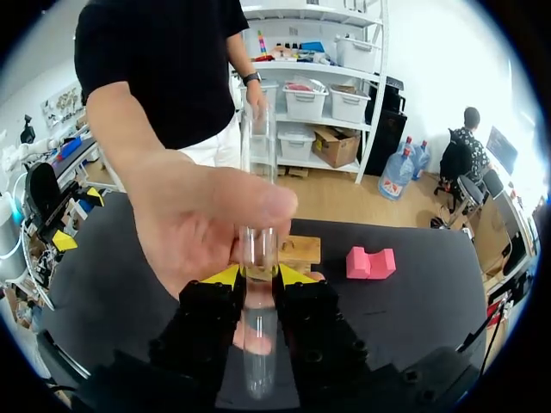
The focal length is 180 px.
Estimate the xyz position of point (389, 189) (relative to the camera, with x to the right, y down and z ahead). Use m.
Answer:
(1.124, -0.095, 1.352)

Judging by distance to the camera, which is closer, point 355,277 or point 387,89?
point 355,277

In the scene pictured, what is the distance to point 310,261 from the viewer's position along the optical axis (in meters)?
0.205

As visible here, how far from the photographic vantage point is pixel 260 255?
0.102 metres

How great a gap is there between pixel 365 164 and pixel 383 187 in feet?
0.912

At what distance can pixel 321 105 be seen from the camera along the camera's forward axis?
42.07 inches

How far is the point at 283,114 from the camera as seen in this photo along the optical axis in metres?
1.263

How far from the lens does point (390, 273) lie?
23.1cm

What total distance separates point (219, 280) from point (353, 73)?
1.377 metres

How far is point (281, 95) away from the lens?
4.545 ft

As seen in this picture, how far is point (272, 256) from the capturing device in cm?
10.5

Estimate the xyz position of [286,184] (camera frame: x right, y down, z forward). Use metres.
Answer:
(0.195, -0.139, 1.604)

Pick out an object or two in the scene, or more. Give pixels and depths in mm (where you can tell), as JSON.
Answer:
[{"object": "test tube", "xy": [259, 155], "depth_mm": 111}, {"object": "pink block", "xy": [371, 261], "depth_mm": 259}, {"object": "table", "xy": [413, 311]}, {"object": "wooden rack", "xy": [299, 249], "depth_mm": 217}]

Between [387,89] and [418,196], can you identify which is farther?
[418,196]

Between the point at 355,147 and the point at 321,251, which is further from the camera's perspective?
the point at 355,147

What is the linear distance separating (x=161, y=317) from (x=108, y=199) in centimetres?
42.6

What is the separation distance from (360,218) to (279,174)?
0.828 meters

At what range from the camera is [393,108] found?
121.0 cm
